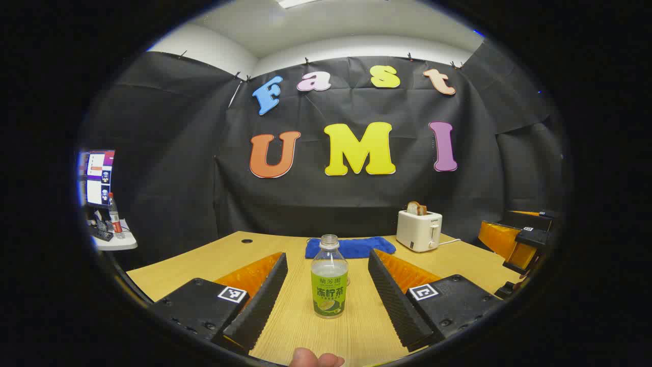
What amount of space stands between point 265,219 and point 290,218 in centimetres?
14.4

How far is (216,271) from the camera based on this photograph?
1.073 ft

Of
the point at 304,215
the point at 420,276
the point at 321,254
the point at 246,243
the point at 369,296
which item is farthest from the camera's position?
the point at 304,215

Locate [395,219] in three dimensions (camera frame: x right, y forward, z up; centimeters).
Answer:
(32.9, 70.1, -17.3)

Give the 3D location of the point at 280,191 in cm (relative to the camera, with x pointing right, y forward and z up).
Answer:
(-21.6, 77.2, -2.2)

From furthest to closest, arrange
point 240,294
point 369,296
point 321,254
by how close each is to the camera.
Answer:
point 369,296 → point 321,254 → point 240,294

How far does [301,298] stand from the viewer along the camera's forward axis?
276mm

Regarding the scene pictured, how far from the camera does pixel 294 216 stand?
75.1 centimetres

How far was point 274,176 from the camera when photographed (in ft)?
2.604

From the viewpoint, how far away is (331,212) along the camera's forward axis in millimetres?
721

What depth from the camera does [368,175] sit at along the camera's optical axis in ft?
2.335

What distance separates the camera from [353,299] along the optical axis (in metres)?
0.266

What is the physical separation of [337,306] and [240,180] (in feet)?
2.727

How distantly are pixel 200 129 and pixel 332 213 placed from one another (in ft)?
3.146

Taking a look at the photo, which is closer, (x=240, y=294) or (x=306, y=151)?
(x=240, y=294)

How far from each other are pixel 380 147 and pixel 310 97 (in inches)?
20.55

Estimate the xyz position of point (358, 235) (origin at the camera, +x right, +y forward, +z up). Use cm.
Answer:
(15.3, 71.7, -25.2)

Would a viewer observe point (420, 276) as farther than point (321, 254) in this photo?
No

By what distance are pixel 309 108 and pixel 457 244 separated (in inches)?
41.22

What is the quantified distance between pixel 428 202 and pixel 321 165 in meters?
0.577

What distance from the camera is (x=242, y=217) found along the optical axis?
2.665 ft

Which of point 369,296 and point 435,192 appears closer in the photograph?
point 369,296

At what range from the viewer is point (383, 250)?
1.696 ft
